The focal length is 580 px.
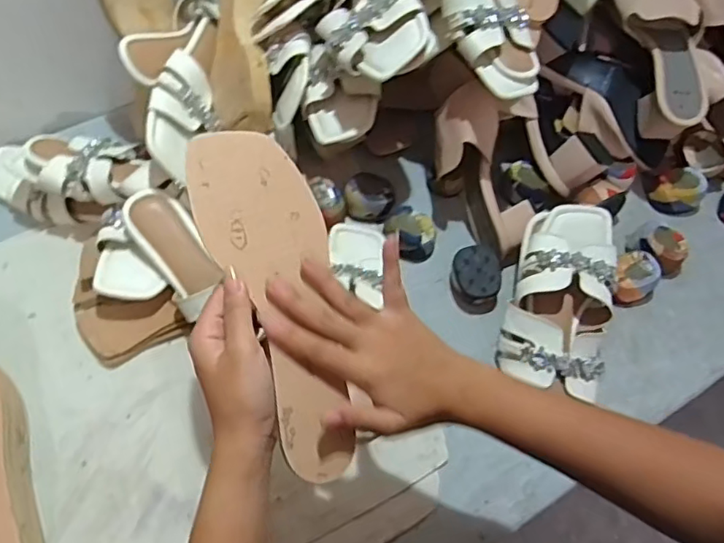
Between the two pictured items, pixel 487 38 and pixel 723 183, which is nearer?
pixel 487 38

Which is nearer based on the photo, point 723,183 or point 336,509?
point 336,509

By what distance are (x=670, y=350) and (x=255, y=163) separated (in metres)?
0.51

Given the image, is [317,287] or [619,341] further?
[619,341]

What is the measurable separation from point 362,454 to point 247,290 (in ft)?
0.82

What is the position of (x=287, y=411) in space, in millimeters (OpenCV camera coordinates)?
(-47, 90, 372)

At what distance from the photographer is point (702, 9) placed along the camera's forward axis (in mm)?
647

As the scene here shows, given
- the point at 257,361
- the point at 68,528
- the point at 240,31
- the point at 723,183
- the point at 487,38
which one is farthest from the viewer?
the point at 723,183

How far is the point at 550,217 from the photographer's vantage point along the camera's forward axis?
62.9cm

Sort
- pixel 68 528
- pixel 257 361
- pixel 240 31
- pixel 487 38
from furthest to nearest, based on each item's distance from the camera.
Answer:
pixel 240 31 > pixel 487 38 > pixel 68 528 > pixel 257 361

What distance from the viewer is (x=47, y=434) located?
56.4cm

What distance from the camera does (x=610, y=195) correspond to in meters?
0.67

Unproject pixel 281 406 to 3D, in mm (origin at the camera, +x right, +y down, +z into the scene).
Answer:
(-52, 86, 372)

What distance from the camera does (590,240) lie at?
62.2cm

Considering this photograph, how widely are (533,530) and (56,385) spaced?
0.96 metres

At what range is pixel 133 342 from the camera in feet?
1.98

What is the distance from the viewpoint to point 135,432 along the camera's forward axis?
568 millimetres

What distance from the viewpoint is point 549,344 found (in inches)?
22.98

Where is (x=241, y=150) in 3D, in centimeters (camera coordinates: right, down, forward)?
(-8.5, -8.5, 40.7)

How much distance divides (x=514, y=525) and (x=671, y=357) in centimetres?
26.5

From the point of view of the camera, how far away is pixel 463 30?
58.8 centimetres

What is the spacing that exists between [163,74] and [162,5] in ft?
0.36

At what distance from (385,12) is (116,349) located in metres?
0.44
